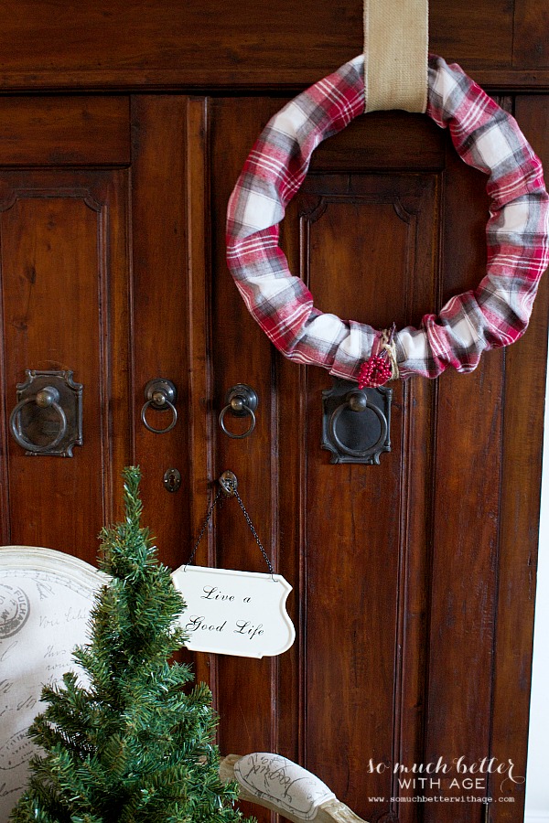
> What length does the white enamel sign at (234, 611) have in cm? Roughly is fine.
About 18 cm
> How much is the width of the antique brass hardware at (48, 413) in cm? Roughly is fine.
About 10 cm
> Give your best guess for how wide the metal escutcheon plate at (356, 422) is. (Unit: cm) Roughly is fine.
About 9 cm
